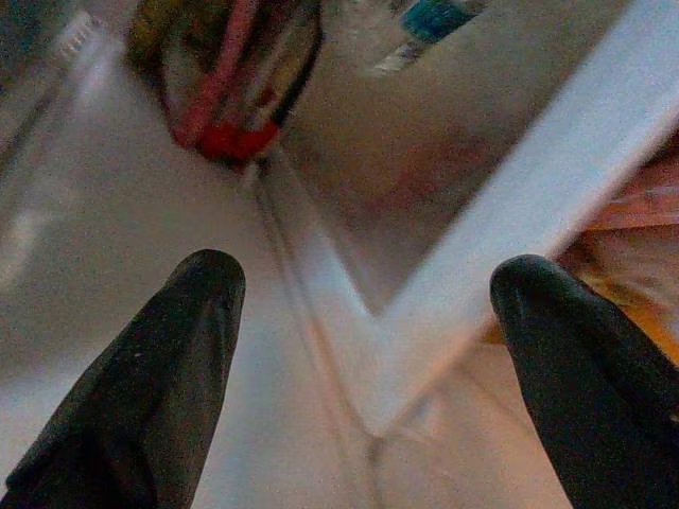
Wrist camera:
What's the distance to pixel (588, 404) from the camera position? Pixel (588, 404) sits about 6.9 cm away.
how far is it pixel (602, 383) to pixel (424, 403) About 15.8 cm.
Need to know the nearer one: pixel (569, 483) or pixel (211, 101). Going with pixel (569, 483).
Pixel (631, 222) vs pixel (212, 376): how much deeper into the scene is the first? It's 12.8 cm farther away.
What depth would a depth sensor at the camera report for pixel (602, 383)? About 6.6 cm from the camera.
